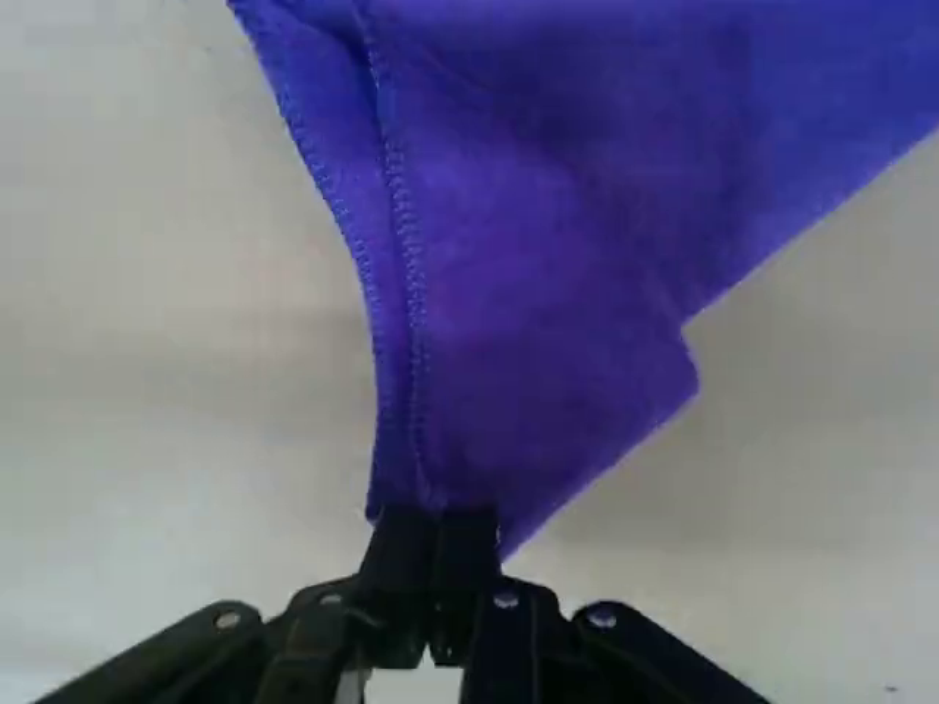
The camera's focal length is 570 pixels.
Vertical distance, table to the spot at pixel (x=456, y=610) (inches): 5.1
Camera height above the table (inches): 7.6
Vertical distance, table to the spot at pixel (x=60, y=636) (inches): 0.0
